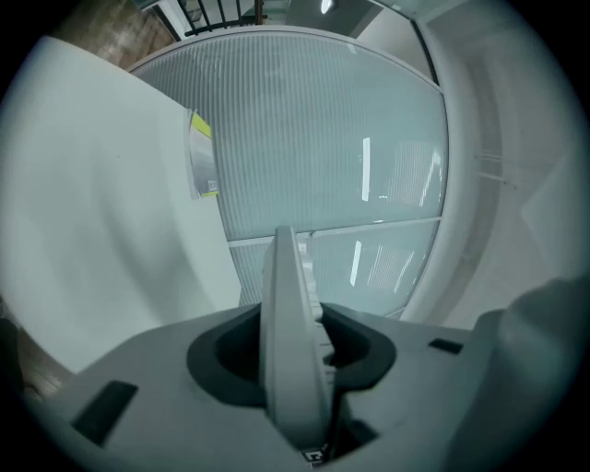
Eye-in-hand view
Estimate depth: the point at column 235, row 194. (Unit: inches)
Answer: ~14.3 in
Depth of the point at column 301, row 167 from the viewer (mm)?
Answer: ~354 mm
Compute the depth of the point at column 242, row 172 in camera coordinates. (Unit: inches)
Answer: ~13.4 in
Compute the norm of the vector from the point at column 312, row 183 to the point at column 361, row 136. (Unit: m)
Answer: ~0.190 m
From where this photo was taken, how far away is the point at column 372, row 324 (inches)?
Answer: ~2.4 in
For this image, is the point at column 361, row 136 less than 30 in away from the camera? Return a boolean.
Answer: true
